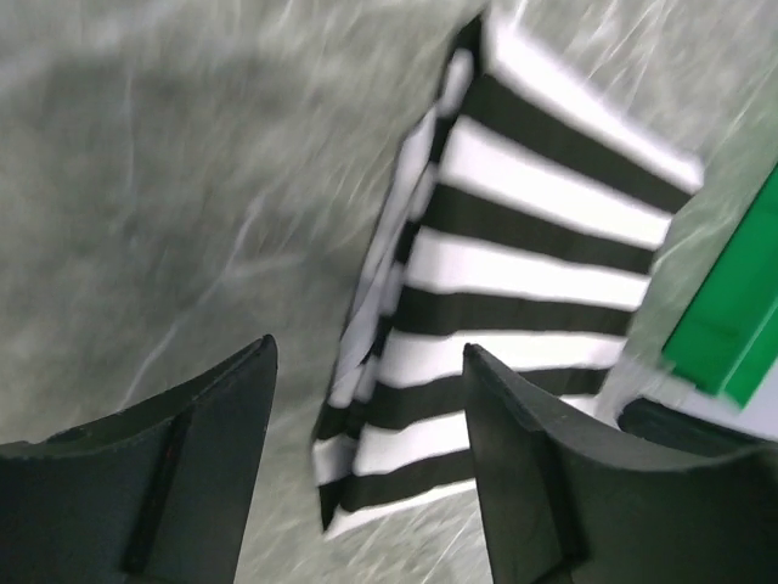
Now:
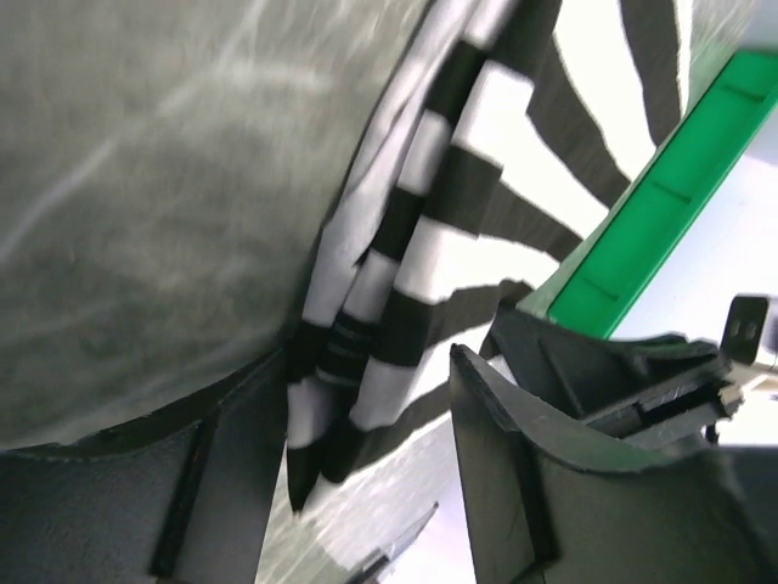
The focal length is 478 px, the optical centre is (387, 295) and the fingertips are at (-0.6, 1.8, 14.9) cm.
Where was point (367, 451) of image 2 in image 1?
[368, 493]
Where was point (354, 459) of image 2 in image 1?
[357, 497]
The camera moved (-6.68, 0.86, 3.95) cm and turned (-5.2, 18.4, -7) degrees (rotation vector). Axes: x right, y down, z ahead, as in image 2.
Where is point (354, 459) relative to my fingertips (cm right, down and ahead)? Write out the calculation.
Same point in image 1: (357, 497)
Lens distortion: small
With the camera's turn undone = (357, 497) rotated by (5.2, -18.4, 7) degrees = (174, 447)
Disparity in x = 174 - 354 = -180 px
Pixels from centre = 174 - 387 = -213 px
Depth = (focal length × move right - pixels from centre × move ahead) / disparity = (478 × (-6.68) - (-213) × 3.95) / (-180) = (-3193.04 - (-841.35)) / (-180) = -2351.69 / (-180) = 13.1 cm
Right of the camera = (x - centre x) × depth / focal length = (354 - 387) × 13.1 / 478 = -0.9 cm
Down from the camera = (y - centre y) × depth / focal length = (459 - 295) × 13.1 / 478 = 4.5 cm
From the fingertips = (right, down, depth) - fingertips = (-0.9, 4.5, 13.1) - (-0.6, 1.8, 14.9) = (-0.3, 2.7, -1.8) cm
If I closed now, would that point be between the fingertips? maybe
